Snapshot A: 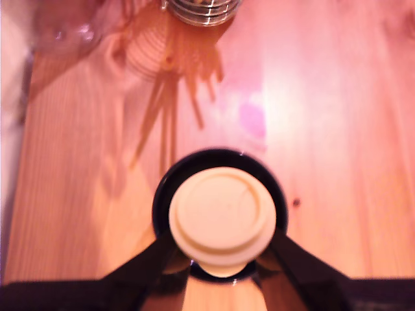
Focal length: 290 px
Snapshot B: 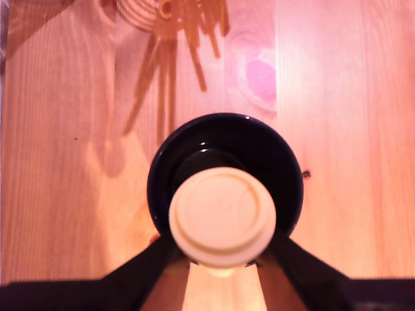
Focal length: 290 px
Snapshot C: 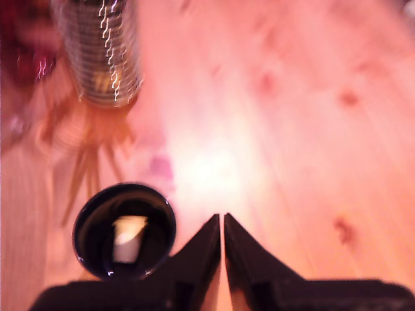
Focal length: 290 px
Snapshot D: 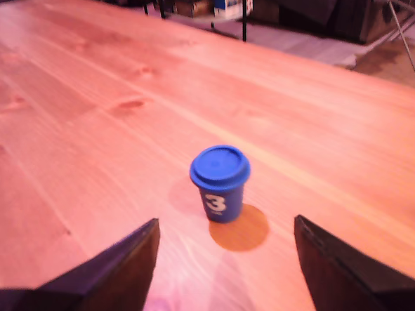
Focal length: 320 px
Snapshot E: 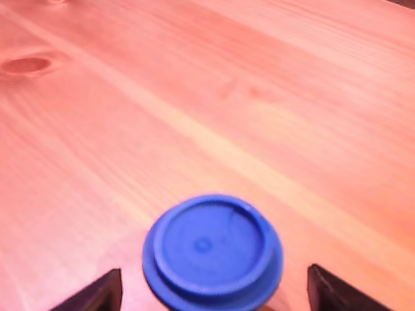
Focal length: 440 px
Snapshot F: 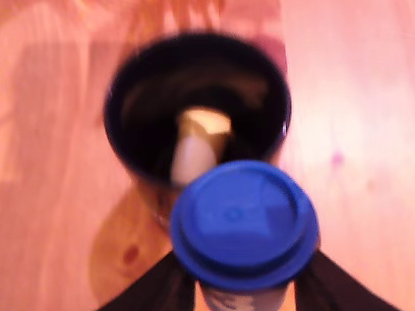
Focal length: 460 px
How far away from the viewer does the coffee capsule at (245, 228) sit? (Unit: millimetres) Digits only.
107
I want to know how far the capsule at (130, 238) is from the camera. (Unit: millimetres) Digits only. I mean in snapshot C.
270
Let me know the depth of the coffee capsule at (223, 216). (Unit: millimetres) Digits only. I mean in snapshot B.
93
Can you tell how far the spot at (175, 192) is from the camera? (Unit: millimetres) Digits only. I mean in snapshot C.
315
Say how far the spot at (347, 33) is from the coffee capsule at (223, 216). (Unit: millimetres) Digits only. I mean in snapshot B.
259
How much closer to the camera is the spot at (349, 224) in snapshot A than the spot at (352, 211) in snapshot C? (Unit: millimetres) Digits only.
68
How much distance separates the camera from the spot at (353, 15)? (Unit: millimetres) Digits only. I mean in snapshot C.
524
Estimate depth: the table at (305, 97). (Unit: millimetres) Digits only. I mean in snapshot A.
298
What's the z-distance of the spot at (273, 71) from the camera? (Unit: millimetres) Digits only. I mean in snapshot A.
302
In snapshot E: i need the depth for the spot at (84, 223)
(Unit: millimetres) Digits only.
165
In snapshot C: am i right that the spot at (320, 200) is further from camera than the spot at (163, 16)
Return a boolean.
false
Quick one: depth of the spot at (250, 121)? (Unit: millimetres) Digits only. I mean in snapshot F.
253
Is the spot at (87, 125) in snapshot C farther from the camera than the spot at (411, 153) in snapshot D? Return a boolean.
true
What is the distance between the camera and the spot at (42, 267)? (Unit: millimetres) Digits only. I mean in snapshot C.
261
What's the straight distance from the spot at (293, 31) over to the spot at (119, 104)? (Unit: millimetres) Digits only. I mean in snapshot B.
171
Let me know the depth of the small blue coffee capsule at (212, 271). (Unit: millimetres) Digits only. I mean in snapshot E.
103
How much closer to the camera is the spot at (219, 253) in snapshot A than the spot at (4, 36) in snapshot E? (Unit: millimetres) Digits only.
178
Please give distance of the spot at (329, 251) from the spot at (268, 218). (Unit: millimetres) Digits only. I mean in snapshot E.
25
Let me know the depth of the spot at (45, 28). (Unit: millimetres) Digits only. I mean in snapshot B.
253
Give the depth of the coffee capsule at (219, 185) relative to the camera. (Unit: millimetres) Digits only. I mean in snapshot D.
177
